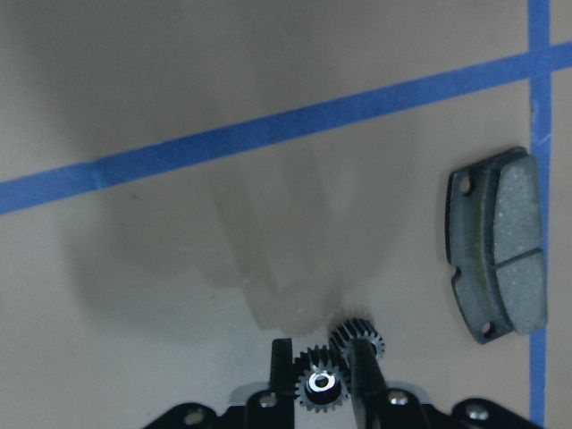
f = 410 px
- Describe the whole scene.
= A pale, slightly shiny surface is marked with blue tape lines that cross near the upper right. A dark part with grey pads and holes lies on the right, partly over the tape. At the bottom, a black gripper reaches in, with small dark toothed gears by its jaws.
- Could you work out the distance between the small dark bearing gear @ [319, 385] and pixel [342, 169]? Answer in inches. Just the number.
= 3.1
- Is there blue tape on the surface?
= Yes, strips of blue tape run across the surface.
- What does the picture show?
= A black gripper is over a pale surface with dark toothed gears near its jaws, a brake-pad-like part to the right, and strips of blue tape.
- Give the depth of pixel [477, 105] relative to the camera. Answer in inches. Just the number.
= 6.4
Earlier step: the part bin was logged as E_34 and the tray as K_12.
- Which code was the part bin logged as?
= The part bin was logged as E_34.
